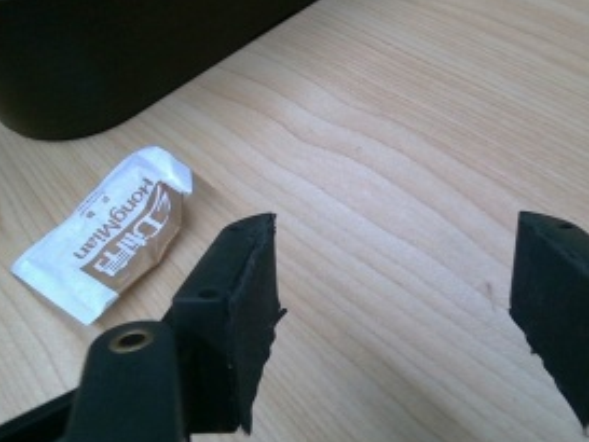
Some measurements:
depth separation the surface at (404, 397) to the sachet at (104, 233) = 4.2 cm
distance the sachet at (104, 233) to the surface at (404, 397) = 11.9 cm
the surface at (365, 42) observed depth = 22.6 cm
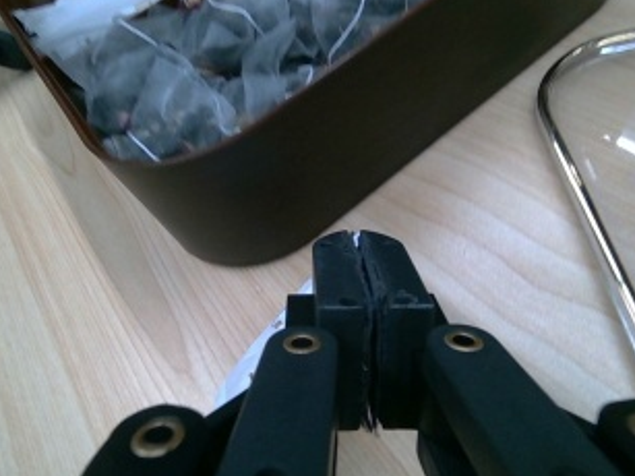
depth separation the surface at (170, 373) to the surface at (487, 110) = 2.8 cm
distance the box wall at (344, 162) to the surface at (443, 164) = 4.8 cm
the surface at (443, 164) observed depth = 18.2 cm
